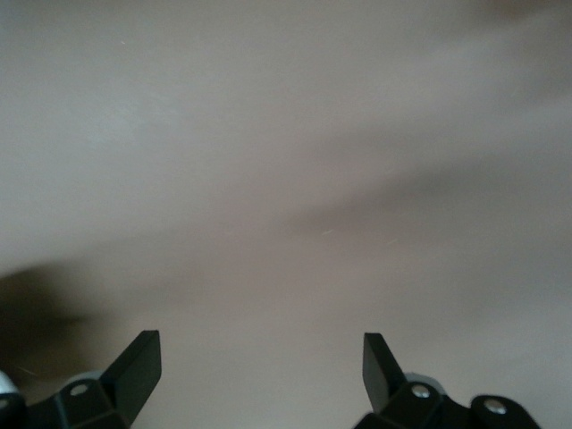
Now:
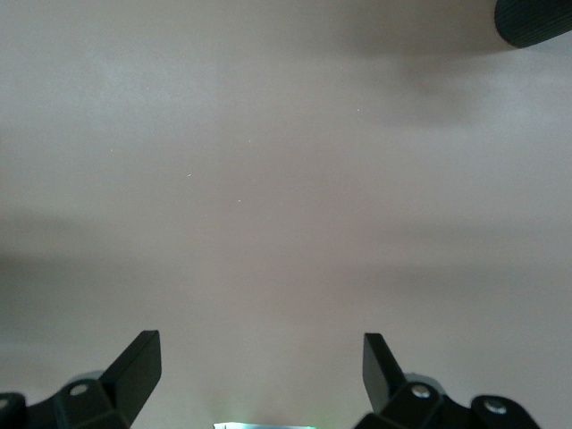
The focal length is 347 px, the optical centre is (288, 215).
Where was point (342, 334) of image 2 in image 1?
[537, 349]
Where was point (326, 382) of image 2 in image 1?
[528, 404]
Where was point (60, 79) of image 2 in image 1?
[146, 170]
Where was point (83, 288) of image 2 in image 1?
[235, 387]
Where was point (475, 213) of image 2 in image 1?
out of view
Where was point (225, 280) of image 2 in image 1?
[393, 332]
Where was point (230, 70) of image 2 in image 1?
[347, 95]
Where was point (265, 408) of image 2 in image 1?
out of view
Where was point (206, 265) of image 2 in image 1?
[367, 323]
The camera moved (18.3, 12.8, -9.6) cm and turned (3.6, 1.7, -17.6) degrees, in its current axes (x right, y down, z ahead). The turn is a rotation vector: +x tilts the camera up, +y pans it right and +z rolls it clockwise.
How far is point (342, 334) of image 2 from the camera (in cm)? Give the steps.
Match in image 1: (537, 349)
Lens distortion: small
Corrected for the turn = (537, 349) rotated by (-3.6, -1.7, 17.6) degrees = (474, 441)
Shift in x = 474 - 342 = 132 px
Pixels from centre = 474 - 288 = 186 px
Depth = (focal length · move right - pixels from centre · move ahead) / shift = (347 · 18.3 - 186 · (-9.6)) / 132 = (6350.1 - (-1785.6)) / 132 = 8135.7 / 132 = 61.6 cm
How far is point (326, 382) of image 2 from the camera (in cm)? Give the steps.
Match in image 1: (528, 404)
Lens distortion: small
Corrected for the turn = (528, 404) rotated by (-3.6, -1.7, 17.6) degrees = (450, 494)
Shift in x = 450 - 326 = 124 px
Pixels from centre = 450 - 288 = 162 px
Depth = (focal length · move right - pixels from centre · move ahead) / shift = (347 · 18.3 - 162 · (-9.6)) / 124 = (6350.1 - (-1555.2)) / 124 = 7905.3 / 124 = 63.8 cm
